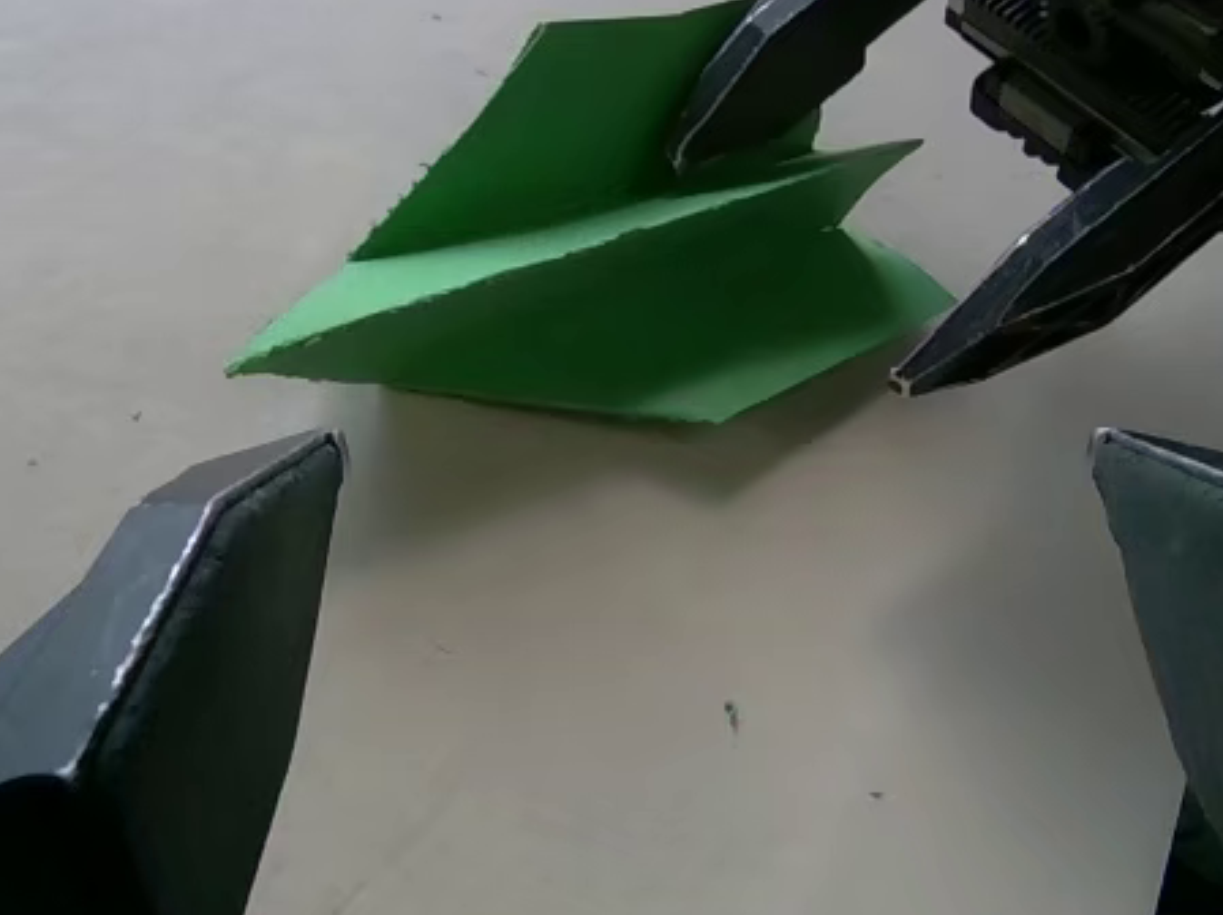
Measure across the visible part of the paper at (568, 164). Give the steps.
Real size ≈ 7.0 cm
Opposite edges: (552, 26), (599, 413)
Size in pixels = √((599 − 552)² + (413 − 26)²) = 390 px
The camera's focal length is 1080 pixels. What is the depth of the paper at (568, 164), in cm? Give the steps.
Distance from the camera = focal length × real size / size in pixels = 1080 × 7.0 / 390 = 19.4 cm
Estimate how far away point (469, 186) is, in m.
0.20
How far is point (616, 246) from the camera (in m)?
0.20
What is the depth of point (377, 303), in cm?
17.4
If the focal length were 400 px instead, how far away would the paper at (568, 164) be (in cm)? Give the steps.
Distance from the camera = focal length × real size / size in pixels = 400 × 7.0 / 390 = 7.2 cm
